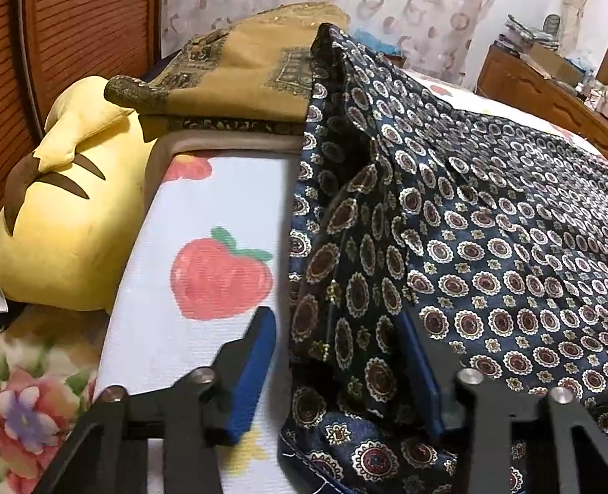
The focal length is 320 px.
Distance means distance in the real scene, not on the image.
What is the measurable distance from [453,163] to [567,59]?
2.115 metres

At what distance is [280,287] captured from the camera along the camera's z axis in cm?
13.4

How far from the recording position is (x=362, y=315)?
11.2cm

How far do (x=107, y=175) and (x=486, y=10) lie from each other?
7.418 feet

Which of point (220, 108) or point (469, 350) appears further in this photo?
point (220, 108)

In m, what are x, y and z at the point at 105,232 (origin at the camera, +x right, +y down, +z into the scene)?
(-0.217, -0.015, 0.298)

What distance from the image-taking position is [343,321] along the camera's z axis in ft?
0.360

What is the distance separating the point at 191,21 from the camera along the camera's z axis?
4.943 feet

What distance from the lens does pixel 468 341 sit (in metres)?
0.124

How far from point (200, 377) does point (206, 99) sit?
0.535 ft

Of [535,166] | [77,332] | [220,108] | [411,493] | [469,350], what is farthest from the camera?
[77,332]

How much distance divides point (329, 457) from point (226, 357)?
48 millimetres

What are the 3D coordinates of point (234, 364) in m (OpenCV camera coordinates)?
(-0.020, 0.033, 0.085)

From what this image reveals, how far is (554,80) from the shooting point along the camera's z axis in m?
1.149

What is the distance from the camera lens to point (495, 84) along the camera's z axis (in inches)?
64.27

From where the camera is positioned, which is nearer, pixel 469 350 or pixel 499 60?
pixel 469 350

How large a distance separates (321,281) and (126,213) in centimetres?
31.6

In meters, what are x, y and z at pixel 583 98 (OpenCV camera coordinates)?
(1.470, -0.799, 1.060)

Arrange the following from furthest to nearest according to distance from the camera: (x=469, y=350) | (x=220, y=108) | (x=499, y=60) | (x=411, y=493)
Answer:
(x=499, y=60)
(x=220, y=108)
(x=469, y=350)
(x=411, y=493)

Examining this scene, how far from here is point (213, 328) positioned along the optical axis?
0.385ft

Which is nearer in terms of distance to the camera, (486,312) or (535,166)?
(486,312)

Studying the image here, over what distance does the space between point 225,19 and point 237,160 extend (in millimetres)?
1923

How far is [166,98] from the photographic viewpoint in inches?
6.80
